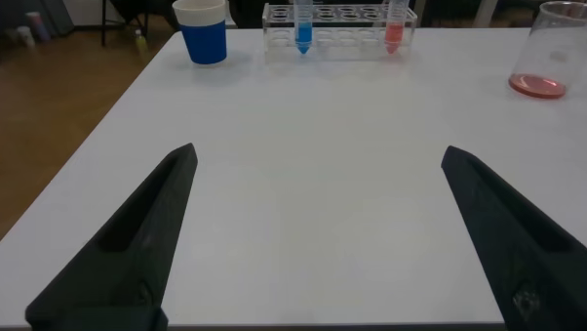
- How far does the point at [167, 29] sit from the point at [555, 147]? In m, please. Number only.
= 3.048
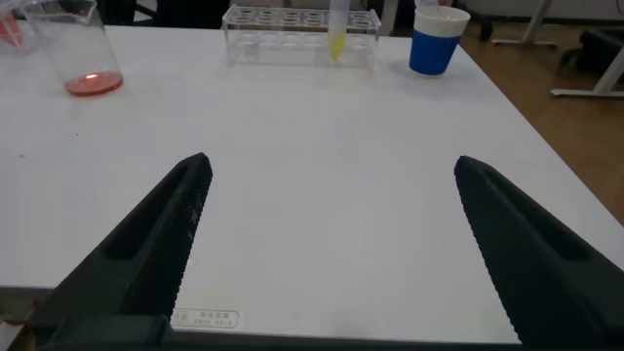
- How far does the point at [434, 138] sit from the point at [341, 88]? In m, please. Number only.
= 0.162
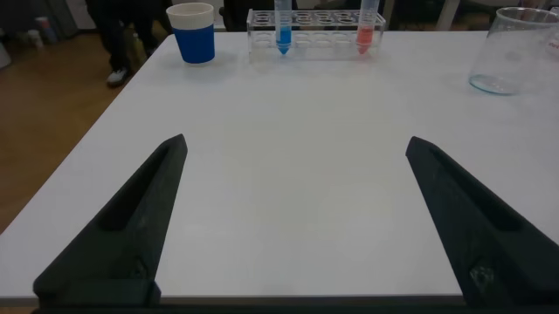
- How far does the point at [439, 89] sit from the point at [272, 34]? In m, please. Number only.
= 0.345
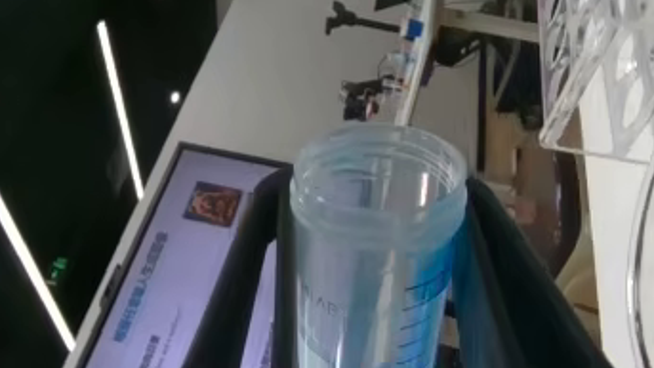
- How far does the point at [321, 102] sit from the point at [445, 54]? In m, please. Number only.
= 1.131
